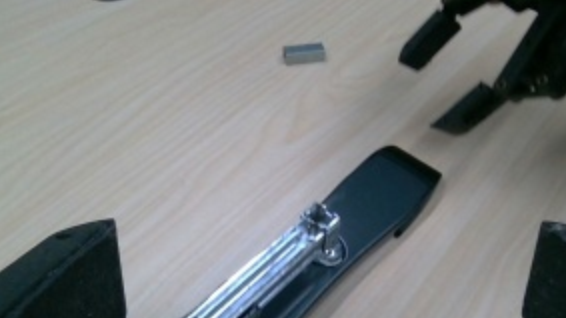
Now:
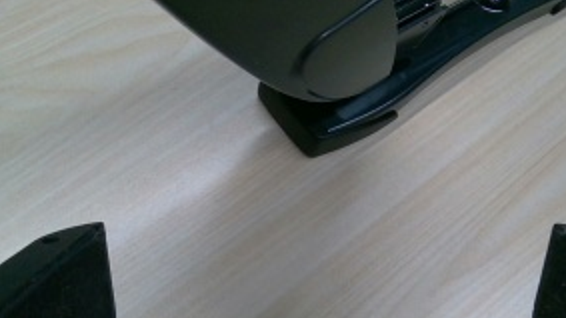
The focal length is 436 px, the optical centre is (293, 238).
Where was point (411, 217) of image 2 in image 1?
out of view
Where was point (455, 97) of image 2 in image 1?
out of view
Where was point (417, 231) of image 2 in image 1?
out of view
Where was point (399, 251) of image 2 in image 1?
out of view
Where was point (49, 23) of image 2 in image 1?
out of view
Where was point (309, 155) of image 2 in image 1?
out of view
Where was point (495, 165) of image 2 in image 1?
out of view
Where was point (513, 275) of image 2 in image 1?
out of view
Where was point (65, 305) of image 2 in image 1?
on the gripper
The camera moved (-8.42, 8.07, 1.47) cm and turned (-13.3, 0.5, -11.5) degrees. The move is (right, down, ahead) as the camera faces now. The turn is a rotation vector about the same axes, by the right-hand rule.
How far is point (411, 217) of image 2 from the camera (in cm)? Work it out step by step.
In image 1: out of view, so can't triangulate
Estimated depth ≈ 19.7 cm
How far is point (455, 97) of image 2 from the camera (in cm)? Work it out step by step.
In image 1: out of view, so can't triangulate
Estimated depth ≈ 22.4 cm
